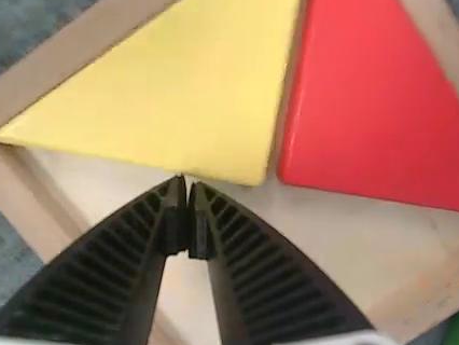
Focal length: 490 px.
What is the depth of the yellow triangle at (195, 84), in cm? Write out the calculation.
True span: about 5.2 cm
Edge pixels: (150, 21), (263, 178)
Apparent span = sqrt((263 - 150)^2 + (178 - 21)^2) = 193 px
Distance from the camera = focal length * true span / apparent span = 490 * 5.2 / 193 = 13.2 cm
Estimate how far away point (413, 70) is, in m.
0.128
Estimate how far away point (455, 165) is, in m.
0.132
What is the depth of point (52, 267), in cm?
9.1
